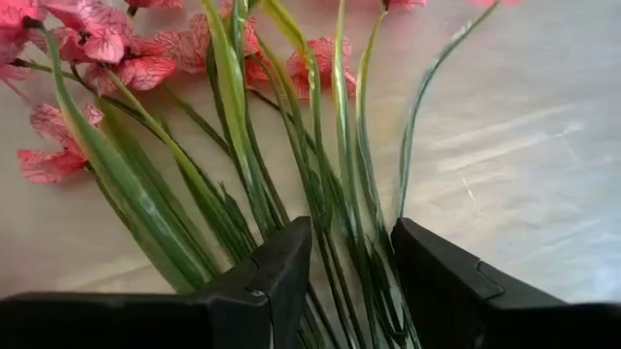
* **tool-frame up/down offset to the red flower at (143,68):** up 0.054 m
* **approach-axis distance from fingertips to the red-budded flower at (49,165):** 0.007 m
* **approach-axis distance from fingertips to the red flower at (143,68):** 0.026 m
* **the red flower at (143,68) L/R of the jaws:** left
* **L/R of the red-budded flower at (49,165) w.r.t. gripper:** left
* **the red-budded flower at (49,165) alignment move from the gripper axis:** left 0.103 m / up 0.022 m
